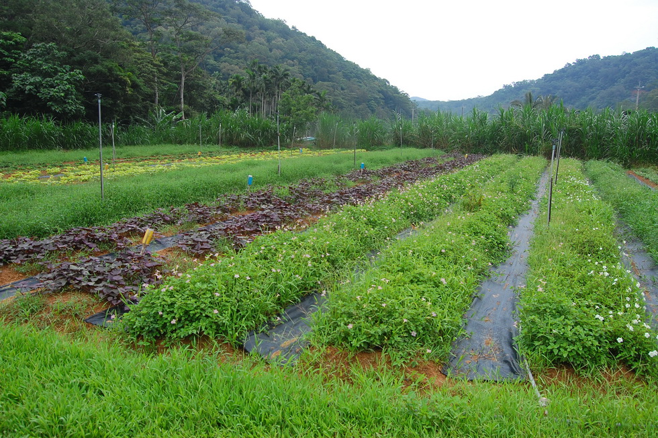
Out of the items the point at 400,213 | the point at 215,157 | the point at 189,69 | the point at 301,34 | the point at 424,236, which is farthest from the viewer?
the point at 301,34

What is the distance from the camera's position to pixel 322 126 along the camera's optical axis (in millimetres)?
22969

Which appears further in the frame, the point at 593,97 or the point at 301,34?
the point at 301,34

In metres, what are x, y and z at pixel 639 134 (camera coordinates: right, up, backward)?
(12.16, 3.33, -15.62)

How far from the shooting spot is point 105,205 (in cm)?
636

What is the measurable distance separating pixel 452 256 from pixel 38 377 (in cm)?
364

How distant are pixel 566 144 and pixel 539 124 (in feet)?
4.79

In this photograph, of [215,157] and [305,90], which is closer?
[215,157]

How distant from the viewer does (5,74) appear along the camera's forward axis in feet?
57.9

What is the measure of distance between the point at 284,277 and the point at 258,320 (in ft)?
1.82

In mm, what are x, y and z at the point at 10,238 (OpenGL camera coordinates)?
(-4044, -251, -5062)

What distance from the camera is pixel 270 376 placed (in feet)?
7.79

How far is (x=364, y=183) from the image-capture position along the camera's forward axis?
34.5ft

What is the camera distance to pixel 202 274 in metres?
3.49

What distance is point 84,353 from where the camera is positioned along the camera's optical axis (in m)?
2.54

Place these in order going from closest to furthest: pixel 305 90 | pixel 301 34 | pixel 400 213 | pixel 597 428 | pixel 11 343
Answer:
pixel 597 428, pixel 11 343, pixel 400 213, pixel 305 90, pixel 301 34

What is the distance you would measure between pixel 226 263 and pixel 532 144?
18869mm

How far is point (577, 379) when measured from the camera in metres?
2.64

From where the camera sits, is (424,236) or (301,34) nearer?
(424,236)

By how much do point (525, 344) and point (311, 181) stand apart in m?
7.26

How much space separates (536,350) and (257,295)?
2184 millimetres

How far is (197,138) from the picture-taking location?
20.7 m

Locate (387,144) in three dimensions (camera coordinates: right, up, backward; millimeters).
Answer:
(3506, 4427, -23797)
